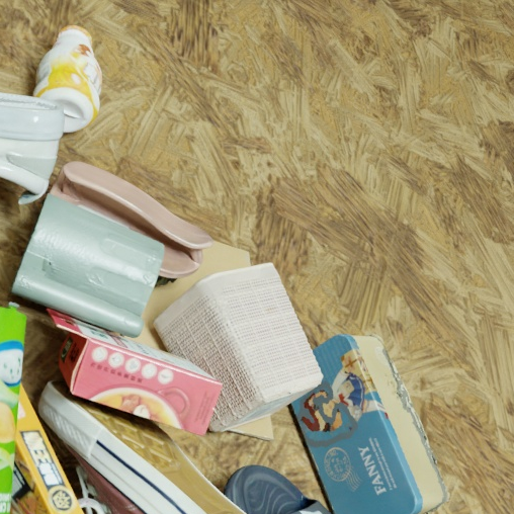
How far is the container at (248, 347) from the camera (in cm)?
77.9
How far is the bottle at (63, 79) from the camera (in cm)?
87.4
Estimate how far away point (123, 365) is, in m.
0.68
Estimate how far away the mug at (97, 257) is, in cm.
72.8
